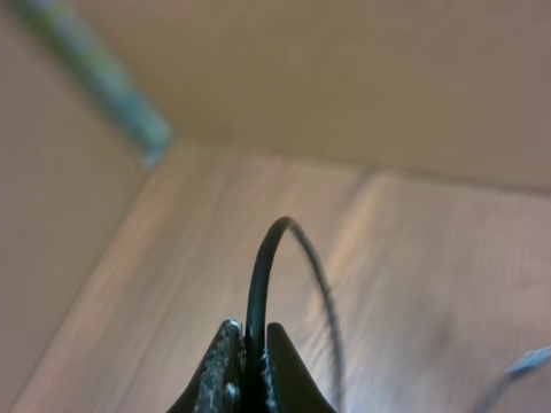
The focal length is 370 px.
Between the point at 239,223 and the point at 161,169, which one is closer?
the point at 239,223

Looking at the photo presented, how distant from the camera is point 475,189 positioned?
19.55 inches

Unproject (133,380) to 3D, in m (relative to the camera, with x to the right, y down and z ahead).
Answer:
(-0.195, 0.240, 0.504)

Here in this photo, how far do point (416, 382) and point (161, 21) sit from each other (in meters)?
0.51

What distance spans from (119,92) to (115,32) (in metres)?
0.12

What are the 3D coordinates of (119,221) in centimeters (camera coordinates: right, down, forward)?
(-27.5, 2.7, 64.7)

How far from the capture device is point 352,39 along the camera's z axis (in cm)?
36.5

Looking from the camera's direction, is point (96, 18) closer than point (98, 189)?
Yes

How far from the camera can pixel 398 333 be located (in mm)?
439

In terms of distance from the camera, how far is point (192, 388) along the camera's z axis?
0.06 m

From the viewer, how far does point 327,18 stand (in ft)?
1.16

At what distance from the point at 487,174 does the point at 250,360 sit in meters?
0.48

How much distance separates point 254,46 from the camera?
1.380ft

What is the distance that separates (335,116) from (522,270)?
28.3cm

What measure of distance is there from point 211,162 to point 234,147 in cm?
5.0

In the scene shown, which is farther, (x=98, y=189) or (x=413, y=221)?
(x=98, y=189)

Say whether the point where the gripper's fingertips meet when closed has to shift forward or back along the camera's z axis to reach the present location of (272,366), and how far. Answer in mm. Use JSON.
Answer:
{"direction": "back", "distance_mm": 26}

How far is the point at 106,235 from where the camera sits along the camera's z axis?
62.4cm

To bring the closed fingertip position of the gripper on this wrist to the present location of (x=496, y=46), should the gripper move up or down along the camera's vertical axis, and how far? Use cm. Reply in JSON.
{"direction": "up", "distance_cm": 17.0}

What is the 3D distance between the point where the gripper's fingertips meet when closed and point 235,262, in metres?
0.46

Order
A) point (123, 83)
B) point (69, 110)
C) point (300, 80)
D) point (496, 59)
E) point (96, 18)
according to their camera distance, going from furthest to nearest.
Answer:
point (123, 83)
point (69, 110)
point (96, 18)
point (300, 80)
point (496, 59)

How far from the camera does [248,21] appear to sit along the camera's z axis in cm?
39.0

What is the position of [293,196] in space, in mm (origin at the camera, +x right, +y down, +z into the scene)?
(27, -15, 576)

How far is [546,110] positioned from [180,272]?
492mm

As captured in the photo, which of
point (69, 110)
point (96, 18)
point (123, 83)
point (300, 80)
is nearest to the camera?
point (300, 80)

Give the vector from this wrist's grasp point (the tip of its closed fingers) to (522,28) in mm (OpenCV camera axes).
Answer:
(198, -175, 202)

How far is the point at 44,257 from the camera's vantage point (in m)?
0.53
